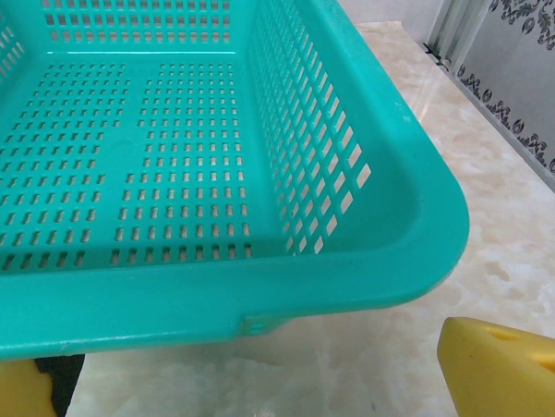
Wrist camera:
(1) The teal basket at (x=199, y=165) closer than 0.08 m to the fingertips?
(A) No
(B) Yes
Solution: A
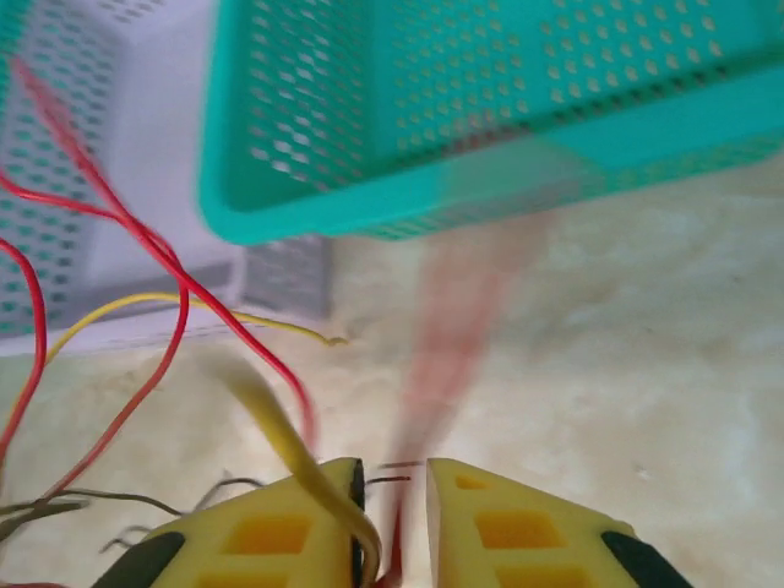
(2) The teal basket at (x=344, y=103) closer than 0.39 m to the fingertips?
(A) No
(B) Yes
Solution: B
